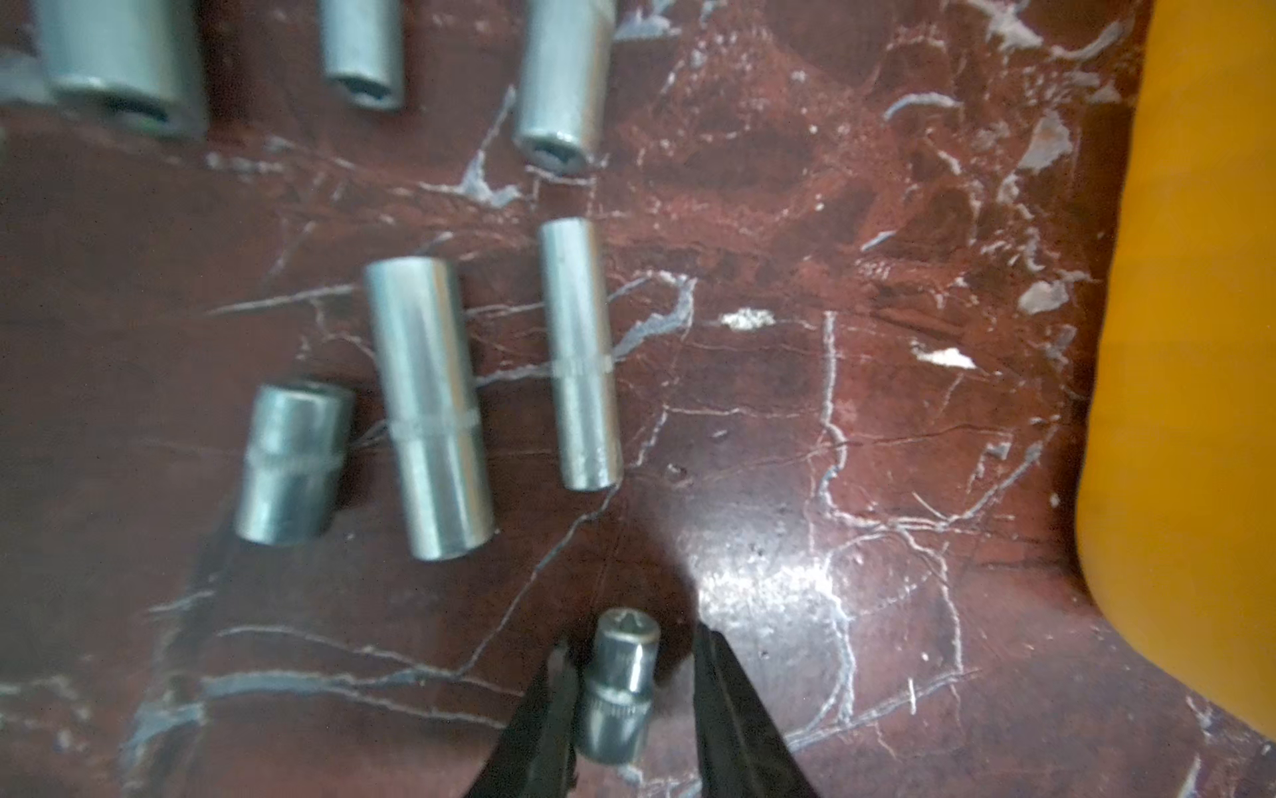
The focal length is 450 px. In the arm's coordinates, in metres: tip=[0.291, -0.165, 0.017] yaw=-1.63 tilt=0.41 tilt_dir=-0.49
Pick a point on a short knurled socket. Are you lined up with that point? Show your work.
Short knurled socket: pixel (619, 690)
Going straight down, the gripper lands at: (637, 650)
Gap right in the picture ≈ -0.005 m
Gap up in the picture ≈ -0.003 m
Picture right, in the arm's axes = (cos(yaw), sin(yaw)) = (cos(-1.63), sin(-1.63)) = (-0.059, -0.998)
Picture up, in the arm's axes = (-sin(yaw), cos(yaw)) = (0.998, -0.059)
Move = gap right × picture right + gap up × picture up = -0.005 × (-0.059, -0.998) + (-0.003) × (0.998, -0.059) = (-0.003, 0.005) m
Target = tip + move = (0.291, -0.165) + (-0.003, 0.005) = (0.288, -0.160) m
Length of the move = √((-0.003)² + 0.005²) = 0.006 m
Lined up (within 0.02 m)? 0.006 < 0.02, so yes
